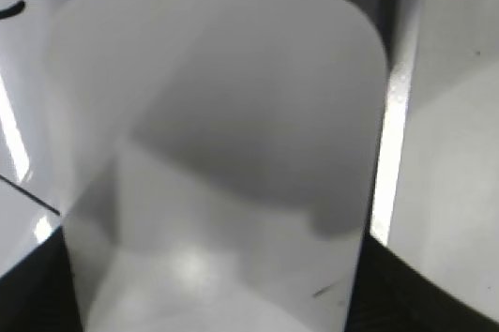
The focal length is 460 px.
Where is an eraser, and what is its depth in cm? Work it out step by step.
Pixel: (219, 148)
Edge pixels: (85, 187), (370, 187)
Apparent span = 370 − 85 = 285 px
Actual span ≈ 5.5 cm
Distance from the camera = focal length × actual span / apparent span = 460 × 5.5 / 285 = 8.9 cm
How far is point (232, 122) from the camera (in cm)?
8.4
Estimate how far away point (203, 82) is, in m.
0.082
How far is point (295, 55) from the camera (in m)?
0.079
